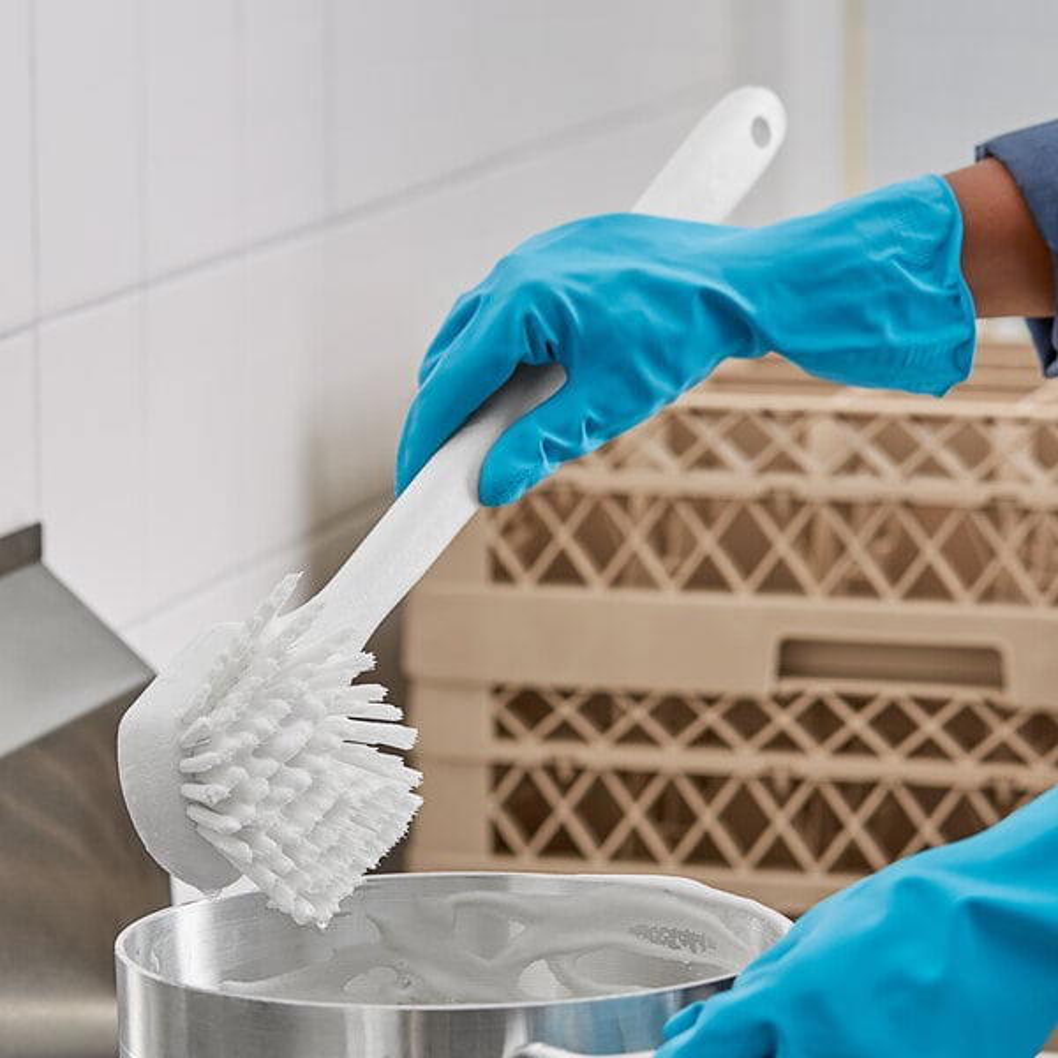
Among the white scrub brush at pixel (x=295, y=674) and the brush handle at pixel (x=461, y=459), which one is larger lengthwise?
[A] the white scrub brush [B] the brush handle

A

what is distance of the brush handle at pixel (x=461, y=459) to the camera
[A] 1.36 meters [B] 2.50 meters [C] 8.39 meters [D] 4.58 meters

A

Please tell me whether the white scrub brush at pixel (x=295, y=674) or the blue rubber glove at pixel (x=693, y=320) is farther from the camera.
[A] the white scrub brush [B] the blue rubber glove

B

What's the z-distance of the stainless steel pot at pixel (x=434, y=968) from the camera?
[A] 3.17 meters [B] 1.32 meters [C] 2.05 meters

B

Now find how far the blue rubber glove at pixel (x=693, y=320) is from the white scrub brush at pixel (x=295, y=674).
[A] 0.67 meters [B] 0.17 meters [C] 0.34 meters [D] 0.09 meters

C

